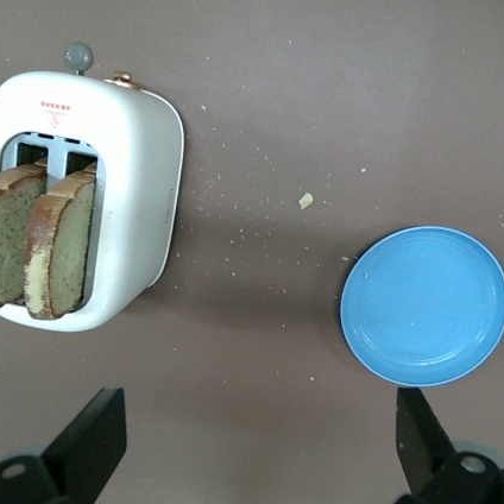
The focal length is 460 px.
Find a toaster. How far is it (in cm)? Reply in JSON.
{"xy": [77, 120], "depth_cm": 36.6}
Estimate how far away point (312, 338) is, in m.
0.57
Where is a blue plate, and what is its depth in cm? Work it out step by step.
Pixel: (426, 295)
Edges: (425, 227), (425, 385)
Span in pixels = 385 − 227 = 158 px
Physical span ≈ 19.4 cm
Depth = focal length × physical span ÷ span in pixels = 460 × 19.4 ÷ 158 = 56.5 cm
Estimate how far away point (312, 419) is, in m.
0.59
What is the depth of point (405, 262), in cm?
54.4
